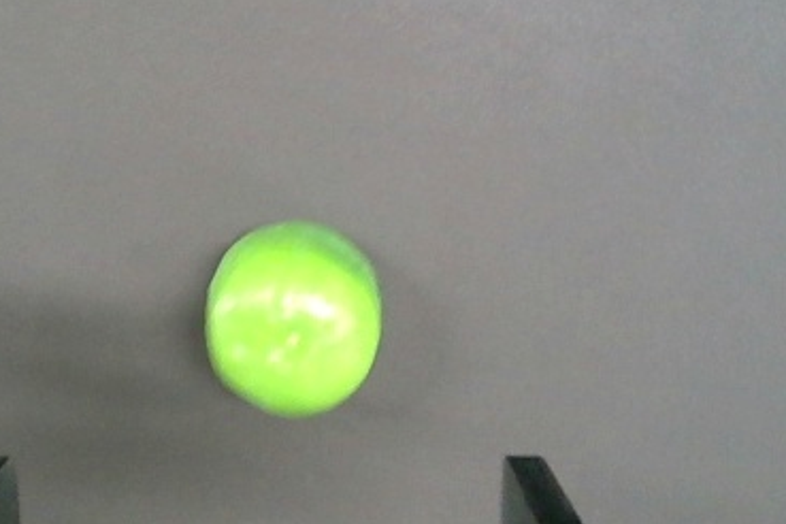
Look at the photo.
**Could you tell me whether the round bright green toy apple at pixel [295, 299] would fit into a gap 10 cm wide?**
yes

